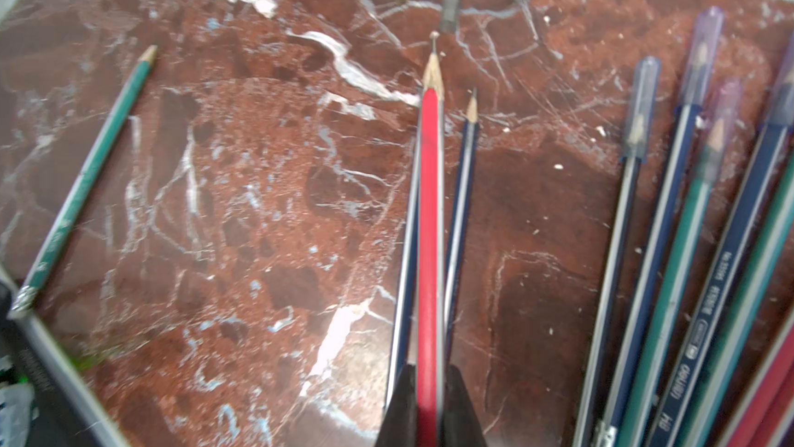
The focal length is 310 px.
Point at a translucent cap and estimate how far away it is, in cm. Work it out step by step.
Location: (647, 71)
Opposite edges: (632, 156), (649, 56)
Apparent span = √((649 - 632)² + (156 - 56)²) = 101 px
Real span ≈ 4.5 cm
Distance from the camera = focal length · real span / apparent span = 310 · 4.5 / 101 = 13.8 cm
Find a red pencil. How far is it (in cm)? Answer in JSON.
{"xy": [429, 361], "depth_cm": 8.4}
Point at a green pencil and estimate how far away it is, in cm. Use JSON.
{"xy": [128, 96], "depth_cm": 20.9}
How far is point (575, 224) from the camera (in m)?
0.14
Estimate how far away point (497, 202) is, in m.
0.15
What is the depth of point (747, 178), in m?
0.13
